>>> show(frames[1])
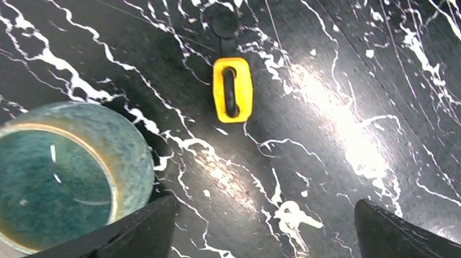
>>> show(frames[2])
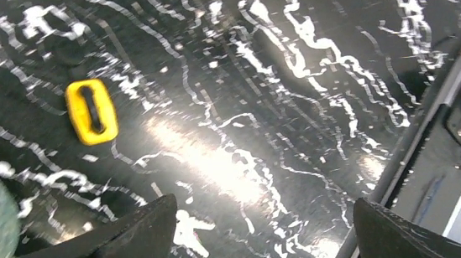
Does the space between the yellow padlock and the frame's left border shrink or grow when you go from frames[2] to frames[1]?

Grow

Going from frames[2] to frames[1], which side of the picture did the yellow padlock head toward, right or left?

Right

